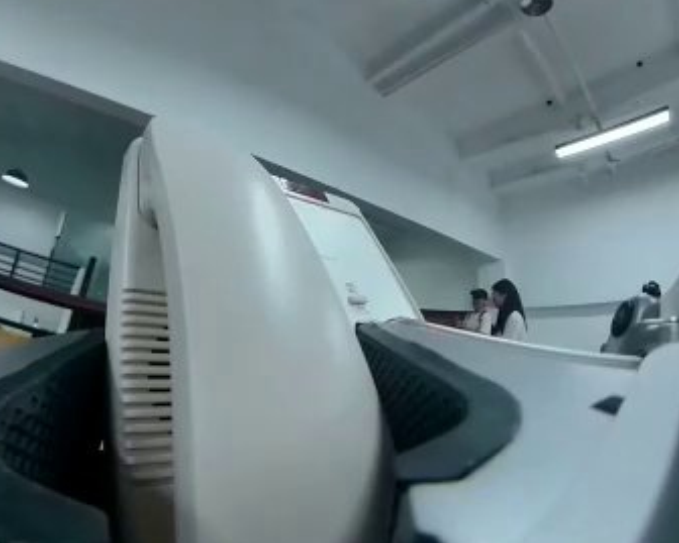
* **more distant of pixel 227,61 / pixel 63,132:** Pixel 63,132.
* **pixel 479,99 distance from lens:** 10.8 feet.
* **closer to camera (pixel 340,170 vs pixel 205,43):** Pixel 205,43.
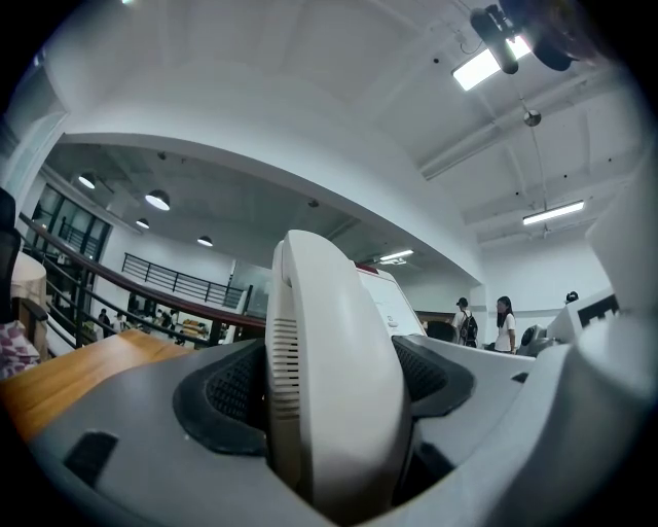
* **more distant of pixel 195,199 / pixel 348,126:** Pixel 195,199.
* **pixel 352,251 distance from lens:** 20.5 feet.
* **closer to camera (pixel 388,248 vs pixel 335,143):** Pixel 335,143.
